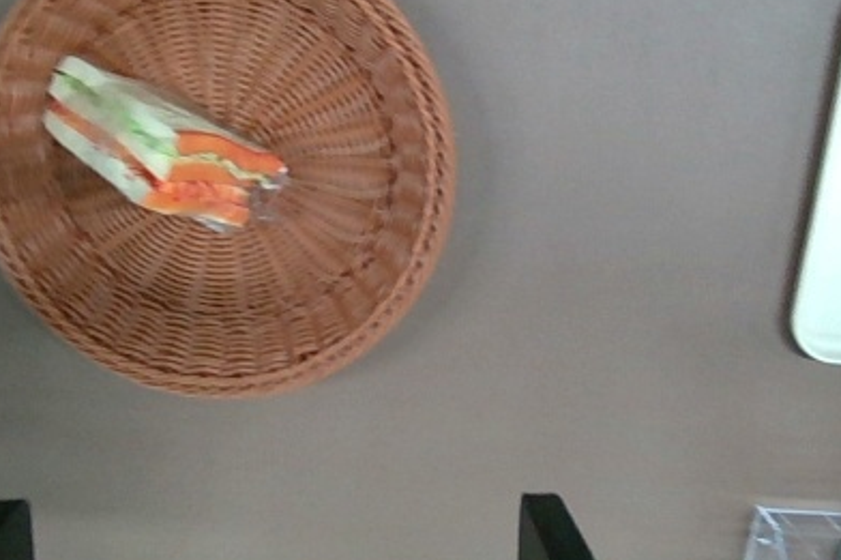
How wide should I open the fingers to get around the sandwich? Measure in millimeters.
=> About 59 millimetres.
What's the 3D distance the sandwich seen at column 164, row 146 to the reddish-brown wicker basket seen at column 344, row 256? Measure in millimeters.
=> About 161 millimetres.
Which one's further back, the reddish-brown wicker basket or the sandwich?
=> The reddish-brown wicker basket.
